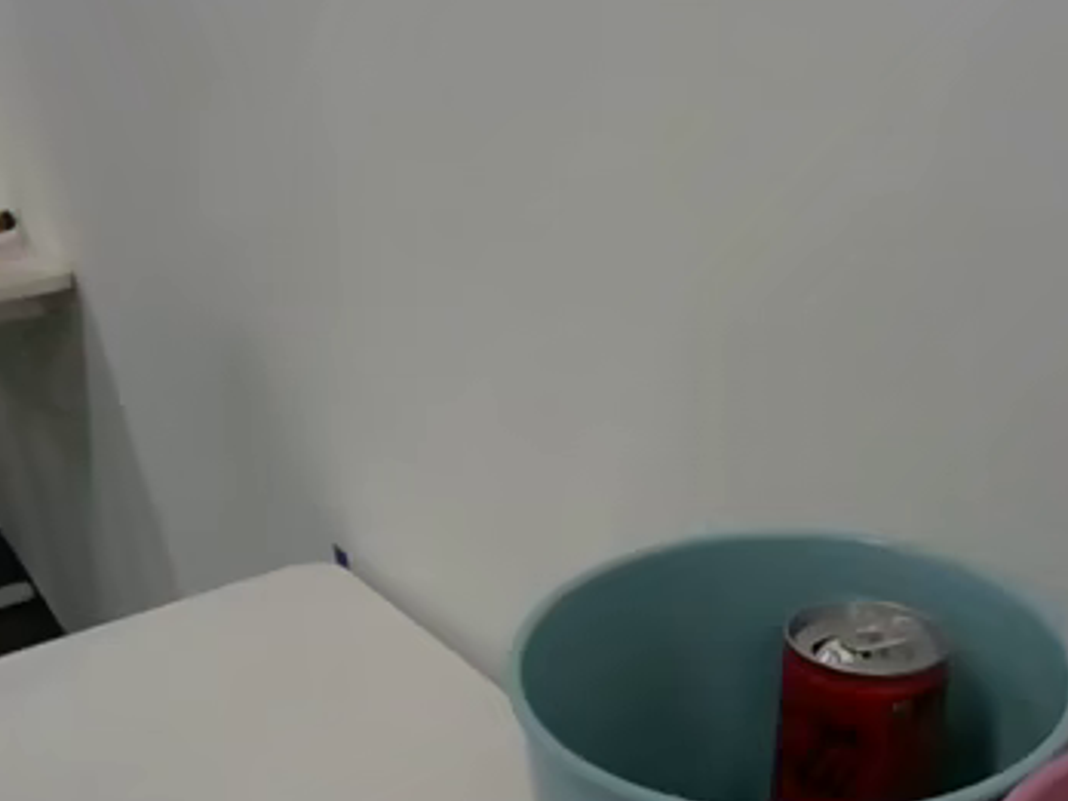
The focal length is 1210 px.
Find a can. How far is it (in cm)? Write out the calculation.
Location: (857, 704)
Opposite edges: (781, 702), (940, 712)
Size in the image = √((940 − 781)² + (712 − 702)²) = 159 px
True size ≈ 4.9 cm
Depth = focal length × true size ÷ size in the image = 1210 × 4.9 ÷ 159 = 37.3 cm
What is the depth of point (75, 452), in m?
1.791
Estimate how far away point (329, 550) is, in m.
0.981
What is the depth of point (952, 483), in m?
0.428
